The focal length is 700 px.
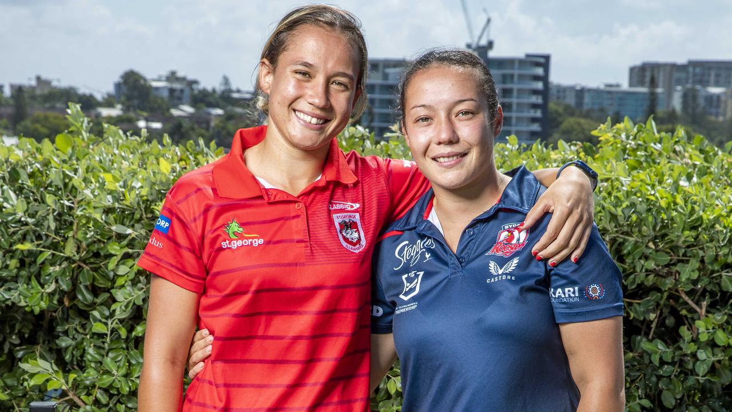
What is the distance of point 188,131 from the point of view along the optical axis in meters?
42.7

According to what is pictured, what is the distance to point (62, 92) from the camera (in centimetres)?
4966

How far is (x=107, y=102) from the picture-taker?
180 ft

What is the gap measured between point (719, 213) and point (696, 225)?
104 mm

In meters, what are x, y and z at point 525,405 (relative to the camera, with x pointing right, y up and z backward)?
(0.39, -0.48, -1.70)

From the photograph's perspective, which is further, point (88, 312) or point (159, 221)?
point (88, 312)

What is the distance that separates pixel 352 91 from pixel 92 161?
1.58 m

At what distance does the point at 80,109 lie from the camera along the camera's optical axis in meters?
4.01

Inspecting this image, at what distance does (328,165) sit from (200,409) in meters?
0.76

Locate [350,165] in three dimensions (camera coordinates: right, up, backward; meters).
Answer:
(-0.05, 0.12, -2.13)

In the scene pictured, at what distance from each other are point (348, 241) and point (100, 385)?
130 centimetres

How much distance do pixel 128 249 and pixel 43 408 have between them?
2.00 feet

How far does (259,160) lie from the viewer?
2.04 meters

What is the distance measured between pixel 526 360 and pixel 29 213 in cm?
202

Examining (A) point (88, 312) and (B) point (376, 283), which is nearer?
(B) point (376, 283)

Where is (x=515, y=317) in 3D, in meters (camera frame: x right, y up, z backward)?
(0.36, -0.27, -1.69)

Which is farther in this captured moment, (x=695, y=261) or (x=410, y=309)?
(x=695, y=261)

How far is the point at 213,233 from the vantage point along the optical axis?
183 cm

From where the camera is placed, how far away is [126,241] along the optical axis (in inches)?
102

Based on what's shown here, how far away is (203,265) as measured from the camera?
1.86 meters

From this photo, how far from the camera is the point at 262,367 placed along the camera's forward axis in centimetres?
183

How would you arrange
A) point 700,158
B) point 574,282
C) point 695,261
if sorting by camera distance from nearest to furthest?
point 574,282, point 695,261, point 700,158

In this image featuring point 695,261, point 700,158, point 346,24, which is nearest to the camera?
point 346,24
